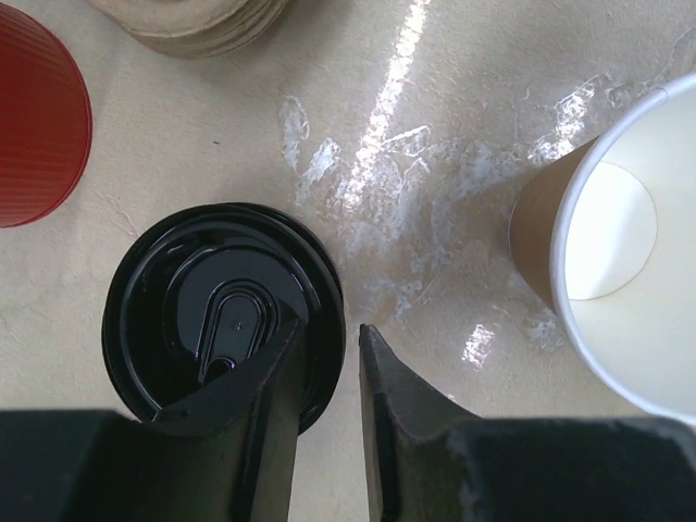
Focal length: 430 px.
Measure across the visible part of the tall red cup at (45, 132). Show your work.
Physical size: about 8.4 cm
Opposite edges: (45, 29), (45, 214)
Size in pixels = 214 - 29 = 185 px
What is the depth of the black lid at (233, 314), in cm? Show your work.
Physical size: about 8.6 cm
Opposite edges: (106, 306), (343, 321)
Size in pixels = sqrt((343 - 106)^2 + (321 - 306)^2) = 237 px
Distance from the camera = focal length * physical size / size in pixels = 430 * 8.6 / 237 = 15.6 cm
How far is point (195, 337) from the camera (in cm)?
16.4
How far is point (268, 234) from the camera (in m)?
0.151
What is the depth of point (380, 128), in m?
0.191
